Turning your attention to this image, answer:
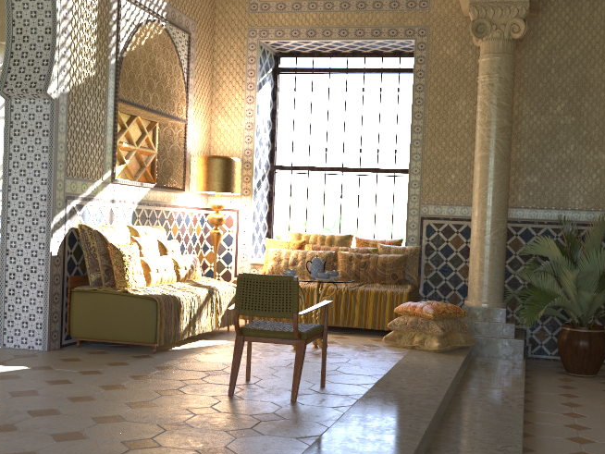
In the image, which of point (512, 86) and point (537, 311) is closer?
point (537, 311)

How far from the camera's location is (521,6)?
12595mm

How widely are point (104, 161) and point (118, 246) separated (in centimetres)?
147

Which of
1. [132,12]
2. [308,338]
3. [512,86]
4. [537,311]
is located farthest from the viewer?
[512,86]

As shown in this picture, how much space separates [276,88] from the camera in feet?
51.6

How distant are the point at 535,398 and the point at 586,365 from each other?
6.49 feet

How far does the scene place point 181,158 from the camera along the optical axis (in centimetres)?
1397

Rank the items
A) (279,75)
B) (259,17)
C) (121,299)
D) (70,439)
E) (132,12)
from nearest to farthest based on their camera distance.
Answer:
(70,439)
(121,299)
(132,12)
(259,17)
(279,75)

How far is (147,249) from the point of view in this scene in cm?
1163

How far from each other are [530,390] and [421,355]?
1521mm

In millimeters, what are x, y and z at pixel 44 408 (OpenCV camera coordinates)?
(-2243, 1584, 7239)

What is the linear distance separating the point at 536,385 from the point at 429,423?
4.53 metres

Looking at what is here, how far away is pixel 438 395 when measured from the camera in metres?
8.41

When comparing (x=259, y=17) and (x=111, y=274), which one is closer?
(x=111, y=274)

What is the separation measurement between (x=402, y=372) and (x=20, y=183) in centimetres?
524

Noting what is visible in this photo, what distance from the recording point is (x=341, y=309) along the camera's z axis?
12974 millimetres

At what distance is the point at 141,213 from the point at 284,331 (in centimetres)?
513

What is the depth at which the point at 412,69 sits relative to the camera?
15039mm

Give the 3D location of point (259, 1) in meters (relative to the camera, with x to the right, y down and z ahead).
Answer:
(-0.76, -4.03, 14.84)

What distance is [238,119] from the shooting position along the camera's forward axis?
14.9 m

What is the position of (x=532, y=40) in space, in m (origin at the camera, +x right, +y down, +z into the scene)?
(3.83, -3.11, 13.54)

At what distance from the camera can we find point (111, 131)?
38.1 ft
